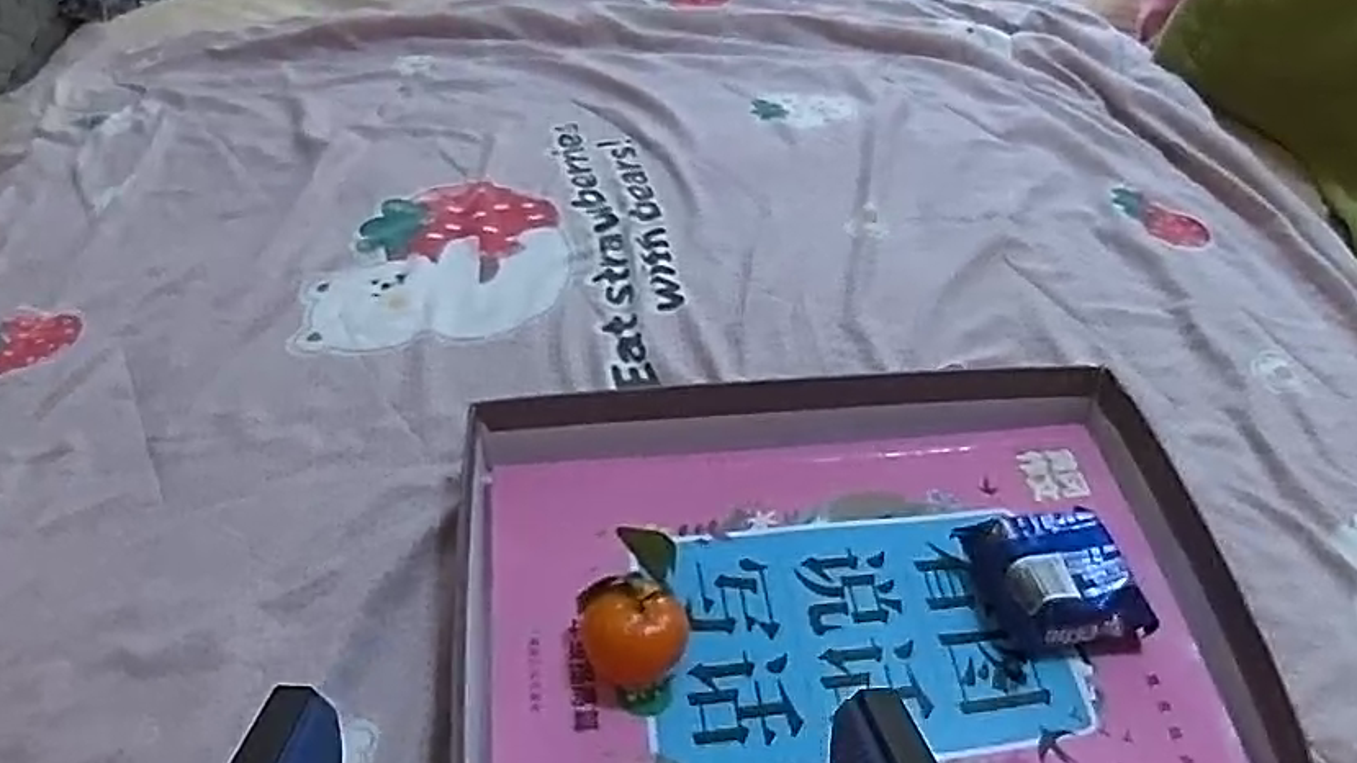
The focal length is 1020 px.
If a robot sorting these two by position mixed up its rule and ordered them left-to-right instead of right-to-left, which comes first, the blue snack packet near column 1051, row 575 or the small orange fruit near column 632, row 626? the small orange fruit
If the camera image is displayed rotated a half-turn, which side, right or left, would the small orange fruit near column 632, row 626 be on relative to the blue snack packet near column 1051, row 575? right
